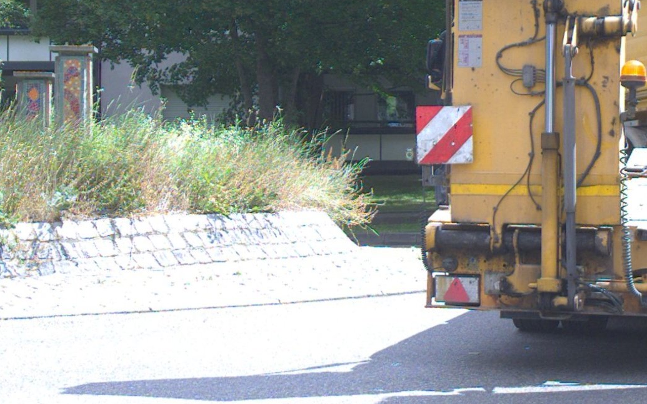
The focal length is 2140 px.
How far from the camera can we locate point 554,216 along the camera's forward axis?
33.5 feet

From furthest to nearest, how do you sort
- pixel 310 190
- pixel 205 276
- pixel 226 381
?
pixel 310 190
pixel 205 276
pixel 226 381

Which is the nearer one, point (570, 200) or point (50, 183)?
point (570, 200)

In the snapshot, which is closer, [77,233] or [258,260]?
[77,233]

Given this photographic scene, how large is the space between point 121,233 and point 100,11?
2046 centimetres

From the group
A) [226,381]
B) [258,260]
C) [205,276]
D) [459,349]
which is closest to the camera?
[226,381]

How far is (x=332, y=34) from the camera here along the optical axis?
122 feet

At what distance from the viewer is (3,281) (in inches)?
571

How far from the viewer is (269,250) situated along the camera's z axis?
16.8 metres

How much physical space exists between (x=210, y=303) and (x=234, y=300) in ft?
0.73

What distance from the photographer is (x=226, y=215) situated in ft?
55.1

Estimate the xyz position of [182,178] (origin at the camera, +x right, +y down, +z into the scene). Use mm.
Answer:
(-1091, -180, 16601)

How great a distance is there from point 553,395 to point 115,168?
6557 millimetres

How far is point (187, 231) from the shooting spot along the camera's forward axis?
16184mm

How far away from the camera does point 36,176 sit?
15.6 metres

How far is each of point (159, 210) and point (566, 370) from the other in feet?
19.9

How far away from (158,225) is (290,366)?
201 inches

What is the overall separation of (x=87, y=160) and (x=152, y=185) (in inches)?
20.7

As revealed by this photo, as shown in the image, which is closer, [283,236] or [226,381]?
[226,381]

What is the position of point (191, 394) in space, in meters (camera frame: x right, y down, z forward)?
(-0.61, 0.89, 9.98)

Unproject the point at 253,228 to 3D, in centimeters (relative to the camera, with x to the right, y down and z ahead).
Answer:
(-55, 21, 1694)

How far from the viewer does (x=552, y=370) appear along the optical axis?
35.6 feet

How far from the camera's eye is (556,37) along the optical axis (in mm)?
10160
